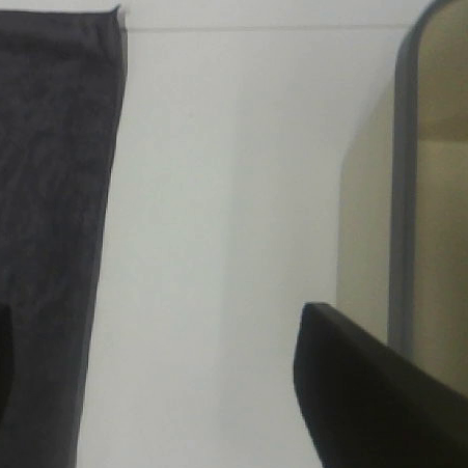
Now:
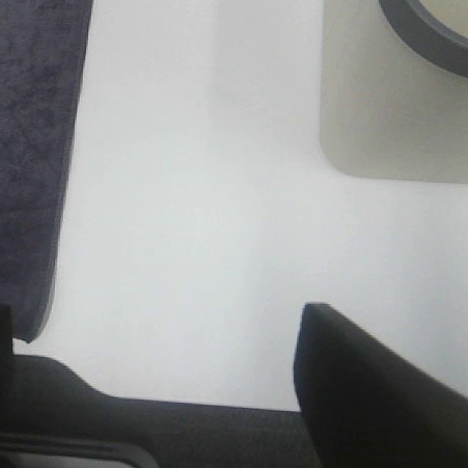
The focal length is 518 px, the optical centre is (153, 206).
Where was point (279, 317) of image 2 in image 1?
out of view
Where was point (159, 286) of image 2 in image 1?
out of view
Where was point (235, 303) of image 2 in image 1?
out of view
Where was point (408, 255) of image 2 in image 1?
out of view
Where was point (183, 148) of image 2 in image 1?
out of view
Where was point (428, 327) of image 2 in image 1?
out of view
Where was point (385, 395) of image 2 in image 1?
on the gripper
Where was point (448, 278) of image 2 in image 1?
out of view
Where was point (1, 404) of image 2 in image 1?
on the gripper
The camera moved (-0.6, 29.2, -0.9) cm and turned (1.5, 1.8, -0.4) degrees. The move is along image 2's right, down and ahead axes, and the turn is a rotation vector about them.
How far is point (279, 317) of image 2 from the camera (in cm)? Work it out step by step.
Same point in image 1: out of view, so can't triangulate
Estimated depth ≈ 38.1 cm
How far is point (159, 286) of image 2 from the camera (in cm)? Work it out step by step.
Same point in image 1: out of view, so can't triangulate
Estimated depth ≈ 39.5 cm
